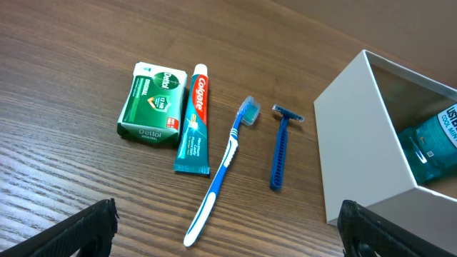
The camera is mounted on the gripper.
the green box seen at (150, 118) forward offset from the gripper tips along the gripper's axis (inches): 5.0
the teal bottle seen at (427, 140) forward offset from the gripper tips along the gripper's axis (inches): 7.8
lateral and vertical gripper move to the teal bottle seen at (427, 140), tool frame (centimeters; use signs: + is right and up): (+26.4, -7.6)
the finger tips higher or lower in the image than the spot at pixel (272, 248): higher
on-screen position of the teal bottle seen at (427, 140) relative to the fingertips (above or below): above
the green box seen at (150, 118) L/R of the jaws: left
